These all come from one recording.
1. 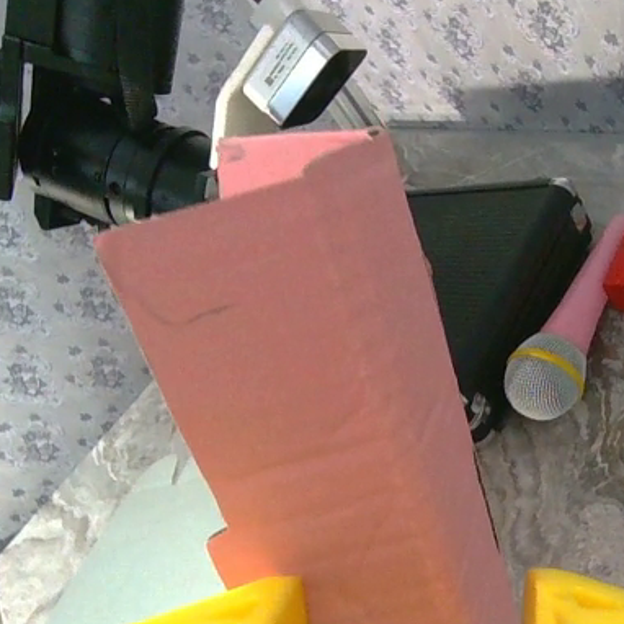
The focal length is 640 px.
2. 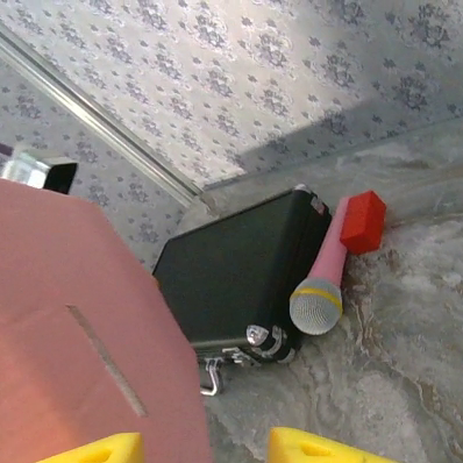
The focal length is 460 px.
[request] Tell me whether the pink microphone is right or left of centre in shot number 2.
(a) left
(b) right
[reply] (b) right
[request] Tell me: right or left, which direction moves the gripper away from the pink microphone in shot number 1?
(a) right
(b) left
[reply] (b) left
